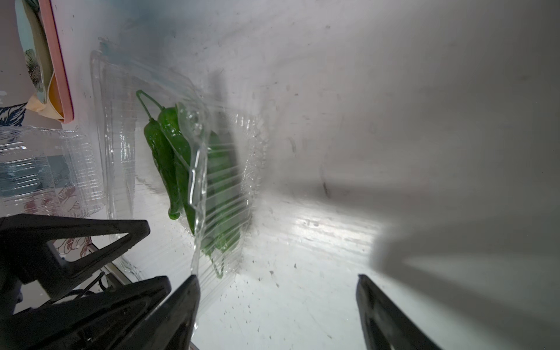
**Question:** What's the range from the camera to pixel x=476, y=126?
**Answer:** 2.8 in

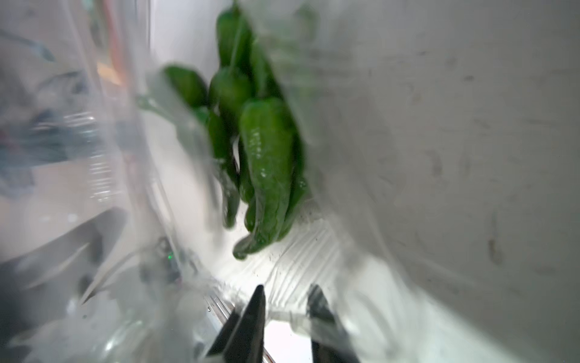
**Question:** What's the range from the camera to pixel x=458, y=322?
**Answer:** 3.2 in

